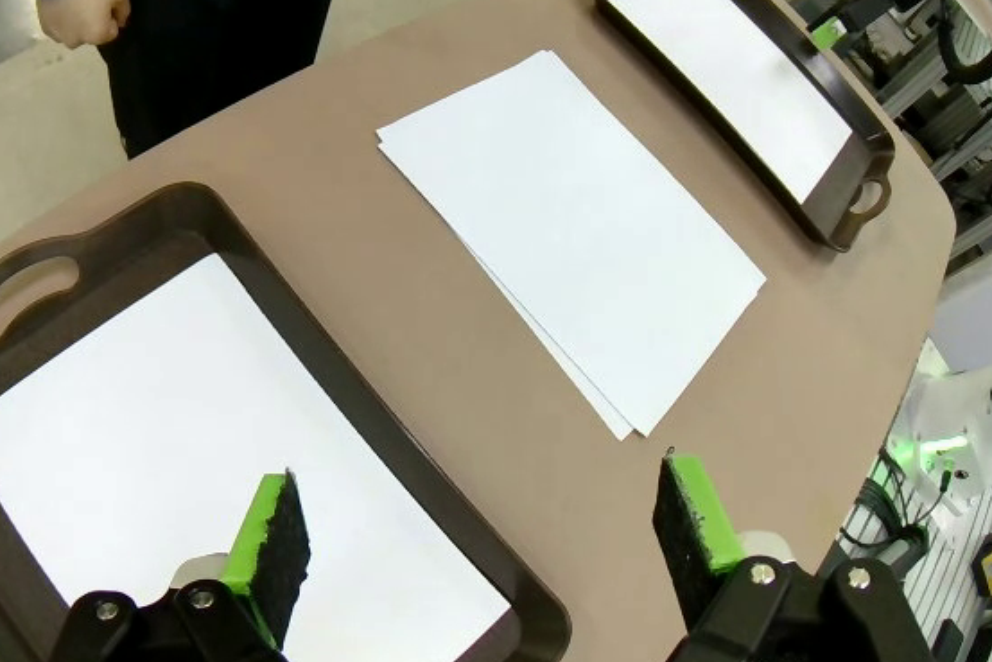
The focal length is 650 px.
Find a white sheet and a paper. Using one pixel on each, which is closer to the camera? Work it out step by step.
White sheet: pixel (600, 244), depth ≈ 50.6 cm
Paper: pixel (680, 9), depth ≈ 67.1 cm
Depths: 50.6 < 67.1
Closer: white sheet
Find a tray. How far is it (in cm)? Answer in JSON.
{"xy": [13, 610], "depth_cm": 28.4}
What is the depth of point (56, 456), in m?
0.33
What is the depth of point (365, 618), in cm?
34.5
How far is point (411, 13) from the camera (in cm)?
180.2
